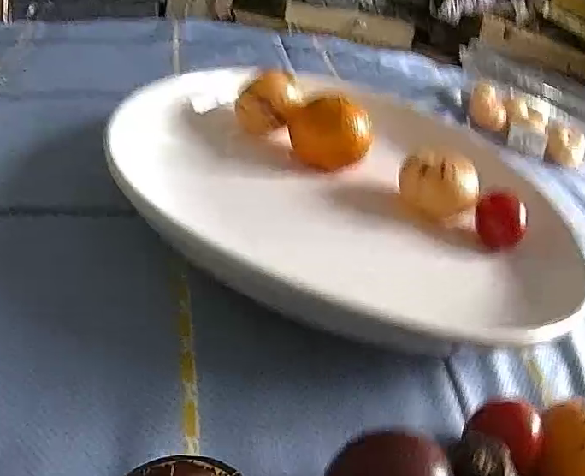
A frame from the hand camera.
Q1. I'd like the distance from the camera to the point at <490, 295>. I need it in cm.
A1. 24.7

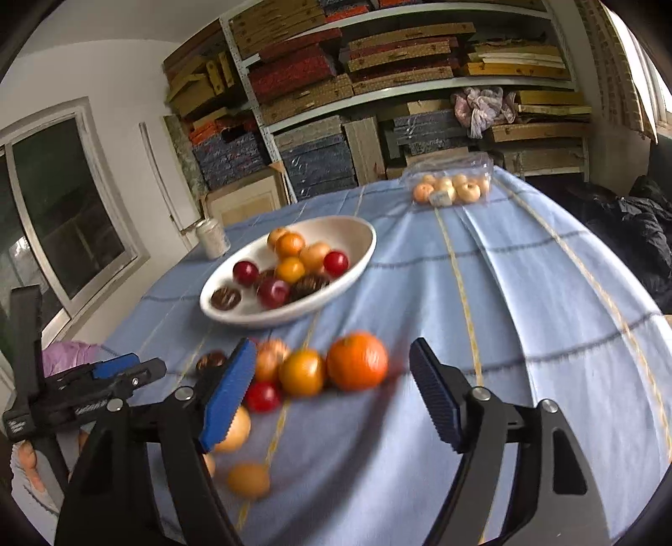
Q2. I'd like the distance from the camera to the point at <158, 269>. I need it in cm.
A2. 128.3

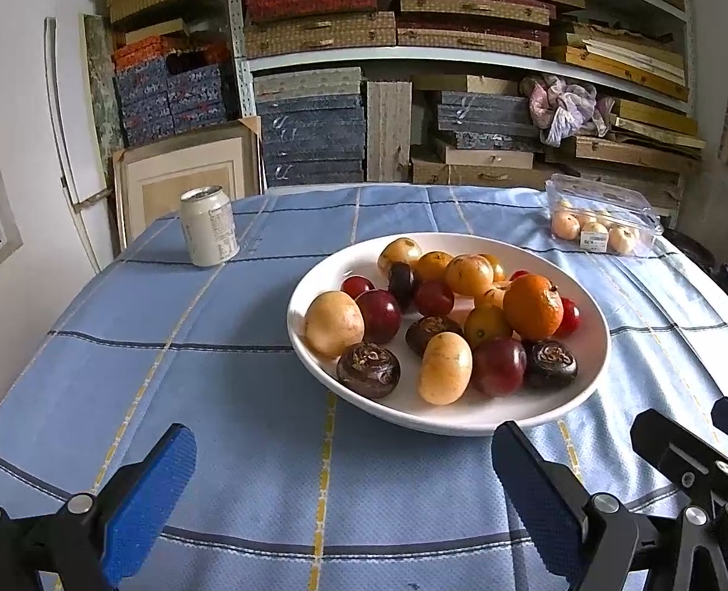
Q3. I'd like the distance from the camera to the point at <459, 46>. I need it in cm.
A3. 104.2

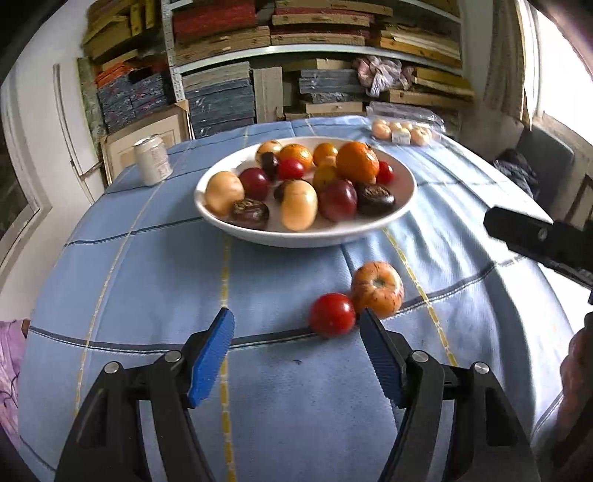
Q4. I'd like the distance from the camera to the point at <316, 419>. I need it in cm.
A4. 10.9

